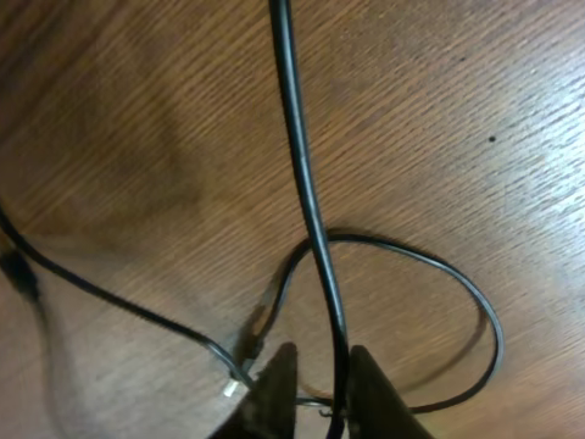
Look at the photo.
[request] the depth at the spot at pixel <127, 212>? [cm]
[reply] It's about 16.2 centimeters away.
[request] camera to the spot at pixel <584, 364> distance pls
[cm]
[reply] 18.3 centimeters.
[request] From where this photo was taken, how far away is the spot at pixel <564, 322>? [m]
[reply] That's 0.172 meters.
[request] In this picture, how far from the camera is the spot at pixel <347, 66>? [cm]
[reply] Roughly 13.1 centimeters.
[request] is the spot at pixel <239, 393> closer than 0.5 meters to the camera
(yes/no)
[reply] Yes.
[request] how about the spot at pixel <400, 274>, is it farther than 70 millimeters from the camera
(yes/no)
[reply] Yes.
